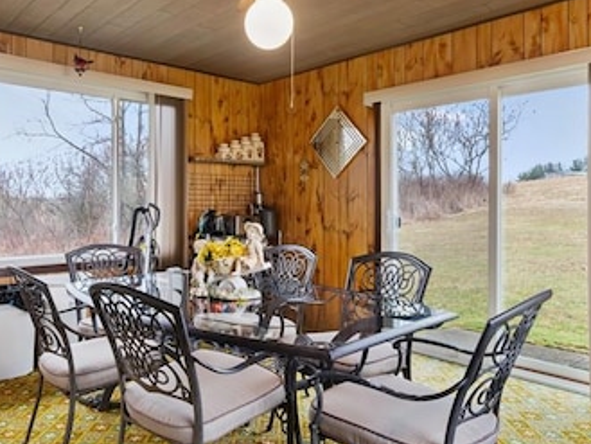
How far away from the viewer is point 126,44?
12.5 ft

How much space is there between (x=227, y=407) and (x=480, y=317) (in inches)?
103

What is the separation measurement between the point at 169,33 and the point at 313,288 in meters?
2.15

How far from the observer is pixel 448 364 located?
3.98 metres

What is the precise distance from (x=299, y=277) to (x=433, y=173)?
5.05 feet

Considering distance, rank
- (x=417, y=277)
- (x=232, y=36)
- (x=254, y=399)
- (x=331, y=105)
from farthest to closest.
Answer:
(x=331, y=105), (x=232, y=36), (x=417, y=277), (x=254, y=399)

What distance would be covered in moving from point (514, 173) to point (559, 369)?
1.36 metres

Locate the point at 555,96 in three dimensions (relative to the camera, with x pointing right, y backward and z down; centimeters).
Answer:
(173, -364, -86)

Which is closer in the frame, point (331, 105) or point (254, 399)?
point (254, 399)

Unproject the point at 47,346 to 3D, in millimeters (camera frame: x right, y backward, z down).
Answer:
(-1185, -2317, 587)

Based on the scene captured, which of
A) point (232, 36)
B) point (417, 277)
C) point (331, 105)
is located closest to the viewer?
point (417, 277)

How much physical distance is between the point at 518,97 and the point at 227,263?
2.53 m

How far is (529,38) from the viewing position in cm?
353

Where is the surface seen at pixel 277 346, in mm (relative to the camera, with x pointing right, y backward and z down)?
(-73, -1779, 428)

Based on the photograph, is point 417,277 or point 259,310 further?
point 417,277

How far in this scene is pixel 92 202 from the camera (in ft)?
13.4

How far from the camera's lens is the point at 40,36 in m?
3.60

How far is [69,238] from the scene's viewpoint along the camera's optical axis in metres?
3.95

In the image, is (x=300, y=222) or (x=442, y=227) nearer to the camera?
(x=442, y=227)

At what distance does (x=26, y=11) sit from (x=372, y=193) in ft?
9.67

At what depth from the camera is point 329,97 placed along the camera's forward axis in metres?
4.69

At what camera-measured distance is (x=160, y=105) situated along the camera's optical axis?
14.4 ft

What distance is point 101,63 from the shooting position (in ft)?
13.2
